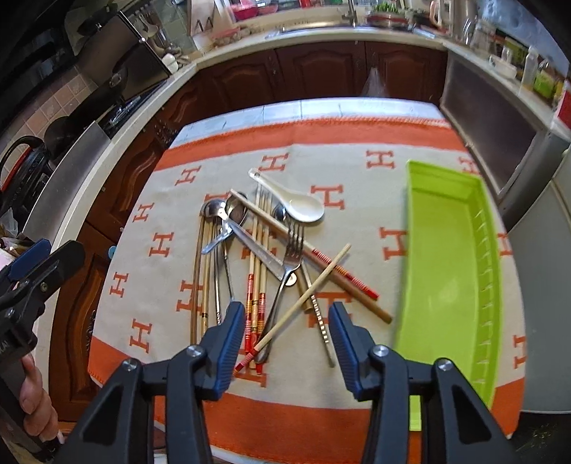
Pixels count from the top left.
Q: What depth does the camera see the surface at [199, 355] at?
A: about 7.0 cm
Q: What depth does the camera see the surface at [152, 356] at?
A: about 23.2 cm
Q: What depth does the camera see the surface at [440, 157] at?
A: about 30.6 cm
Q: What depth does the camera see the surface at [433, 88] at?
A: about 72.4 cm
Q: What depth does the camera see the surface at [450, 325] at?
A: about 18.1 cm
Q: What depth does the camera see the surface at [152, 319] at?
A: about 26.2 cm
